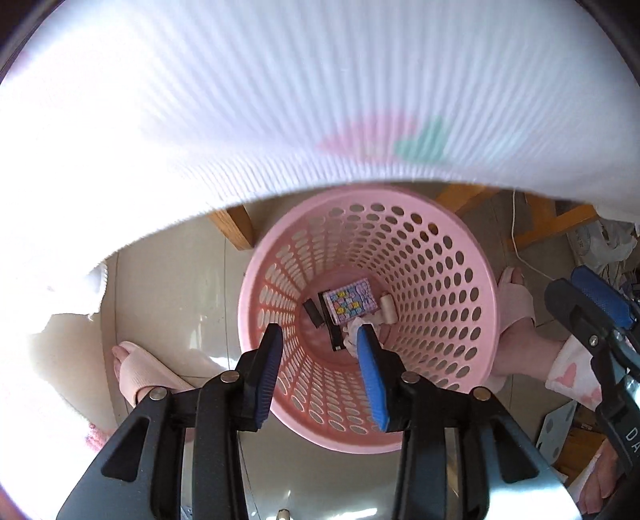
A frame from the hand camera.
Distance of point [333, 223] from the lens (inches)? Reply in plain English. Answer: Point [333, 223] sits 9.8 inches from the camera.
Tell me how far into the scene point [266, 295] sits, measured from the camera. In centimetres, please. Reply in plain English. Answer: The range from the camera to point [266, 295] is 22.2 centimetres.
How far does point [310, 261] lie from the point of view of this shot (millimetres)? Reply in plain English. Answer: The estimated depth of point [310, 261] from the camera is 314 millimetres.
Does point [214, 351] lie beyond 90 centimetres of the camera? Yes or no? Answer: No.
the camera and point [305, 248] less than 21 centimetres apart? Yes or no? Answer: No.
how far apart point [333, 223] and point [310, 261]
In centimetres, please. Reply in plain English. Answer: As the crow flies, point [333, 223] to point [310, 261] is 7.9 centimetres.
